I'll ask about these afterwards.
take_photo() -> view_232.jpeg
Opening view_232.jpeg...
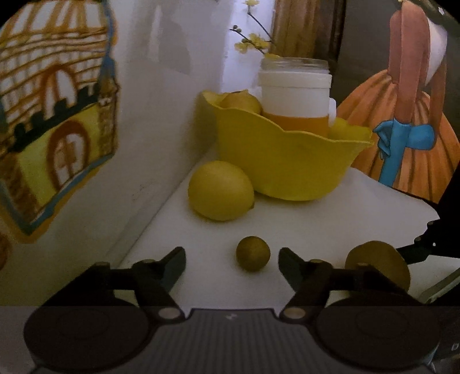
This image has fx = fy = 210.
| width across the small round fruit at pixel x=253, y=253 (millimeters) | 27 |
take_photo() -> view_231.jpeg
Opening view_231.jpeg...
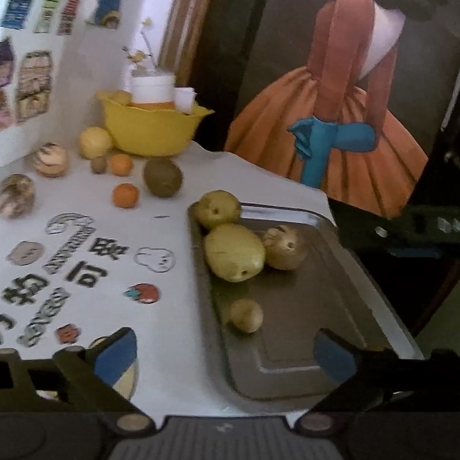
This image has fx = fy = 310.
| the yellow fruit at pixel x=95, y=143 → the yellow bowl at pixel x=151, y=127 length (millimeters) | 95 |
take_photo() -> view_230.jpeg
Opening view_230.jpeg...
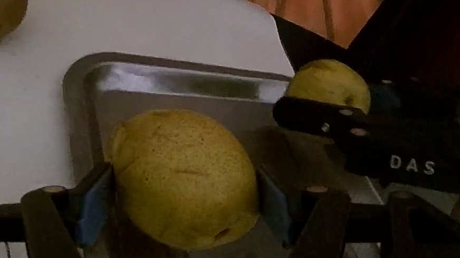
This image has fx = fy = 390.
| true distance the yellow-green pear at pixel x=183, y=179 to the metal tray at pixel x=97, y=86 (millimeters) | 123 |
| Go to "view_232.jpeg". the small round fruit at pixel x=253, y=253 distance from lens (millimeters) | 153 |
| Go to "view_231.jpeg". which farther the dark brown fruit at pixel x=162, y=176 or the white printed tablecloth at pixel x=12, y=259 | dark brown fruit |
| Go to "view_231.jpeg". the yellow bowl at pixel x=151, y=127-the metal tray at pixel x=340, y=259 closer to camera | metal tray |
